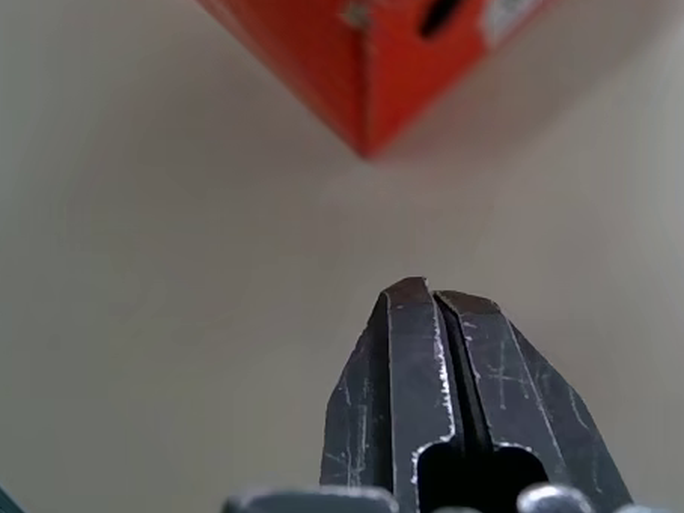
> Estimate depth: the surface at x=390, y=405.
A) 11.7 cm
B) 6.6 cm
B) 6.6 cm
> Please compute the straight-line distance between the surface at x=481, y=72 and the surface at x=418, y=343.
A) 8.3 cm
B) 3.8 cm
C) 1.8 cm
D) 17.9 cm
A) 8.3 cm
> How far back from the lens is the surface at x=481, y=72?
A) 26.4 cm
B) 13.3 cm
B) 13.3 cm
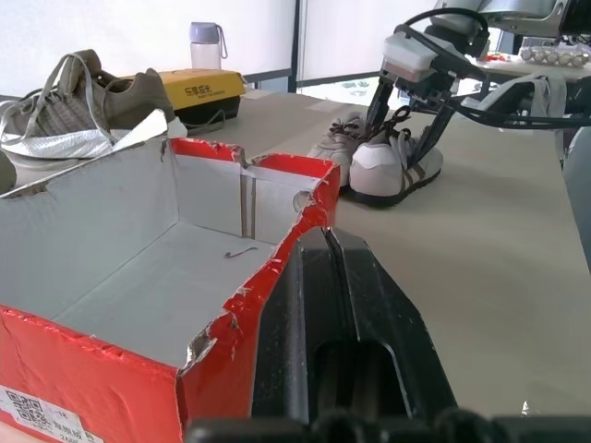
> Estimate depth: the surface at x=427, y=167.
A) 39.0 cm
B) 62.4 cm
A) 39.0 cm
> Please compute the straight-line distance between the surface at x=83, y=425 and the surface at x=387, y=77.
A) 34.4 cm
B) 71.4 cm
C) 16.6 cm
A) 34.4 cm
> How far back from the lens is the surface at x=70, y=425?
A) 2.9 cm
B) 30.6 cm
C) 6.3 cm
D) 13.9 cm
D) 13.9 cm
